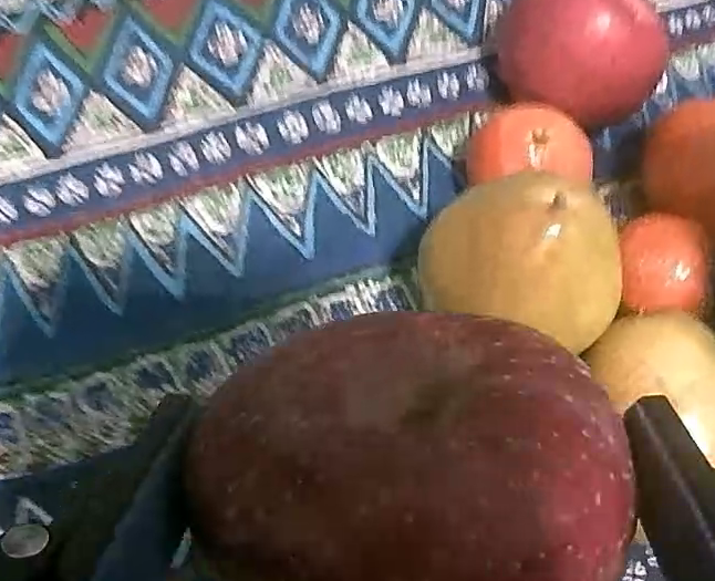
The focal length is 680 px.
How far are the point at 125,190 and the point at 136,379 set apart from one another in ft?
0.225

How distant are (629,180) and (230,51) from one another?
178mm

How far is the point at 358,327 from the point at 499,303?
8.9 cm

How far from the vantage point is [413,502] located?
3.15 inches

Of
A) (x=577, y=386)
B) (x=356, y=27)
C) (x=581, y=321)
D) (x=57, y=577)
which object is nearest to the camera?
(x=57, y=577)

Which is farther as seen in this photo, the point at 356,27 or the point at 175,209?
the point at 356,27

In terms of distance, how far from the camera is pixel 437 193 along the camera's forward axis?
262mm

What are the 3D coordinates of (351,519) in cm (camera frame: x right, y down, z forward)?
(-0.1, 2.8, 8.0)

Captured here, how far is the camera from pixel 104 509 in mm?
83

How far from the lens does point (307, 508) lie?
0.082 metres

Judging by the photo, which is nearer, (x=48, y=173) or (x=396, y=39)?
(x=48, y=173)

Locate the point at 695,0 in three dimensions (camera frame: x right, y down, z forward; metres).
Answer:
(0.186, -0.158, 0.316)

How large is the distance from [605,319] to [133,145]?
0.579ft

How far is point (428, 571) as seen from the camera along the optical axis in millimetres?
78

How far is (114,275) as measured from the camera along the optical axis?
8.87 inches

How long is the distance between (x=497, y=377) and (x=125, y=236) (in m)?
0.173

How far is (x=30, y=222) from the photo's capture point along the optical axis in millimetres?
222

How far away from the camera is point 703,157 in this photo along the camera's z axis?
0.757 ft

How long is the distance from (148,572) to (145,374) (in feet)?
0.456

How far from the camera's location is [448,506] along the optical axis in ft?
0.261

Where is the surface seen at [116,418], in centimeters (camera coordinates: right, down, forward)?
(-7.8, 4.3, 20.9)

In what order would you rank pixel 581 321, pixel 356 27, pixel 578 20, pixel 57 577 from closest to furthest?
pixel 57 577 < pixel 581 321 < pixel 578 20 < pixel 356 27

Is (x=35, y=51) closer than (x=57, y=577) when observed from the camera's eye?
No
